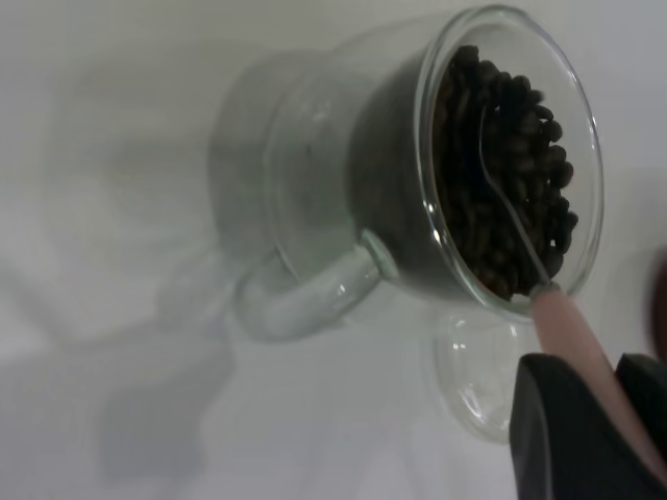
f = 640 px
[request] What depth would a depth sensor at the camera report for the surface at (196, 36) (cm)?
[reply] About 21 centimetres
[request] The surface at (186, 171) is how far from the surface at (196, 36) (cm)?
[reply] About 4 centimetres
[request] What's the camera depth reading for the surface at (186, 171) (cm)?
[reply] About 20 centimetres
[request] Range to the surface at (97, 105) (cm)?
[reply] About 18 centimetres
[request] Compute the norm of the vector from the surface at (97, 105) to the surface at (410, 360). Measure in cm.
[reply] About 15 centimetres
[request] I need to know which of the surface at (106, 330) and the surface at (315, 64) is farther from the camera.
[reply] The surface at (315, 64)
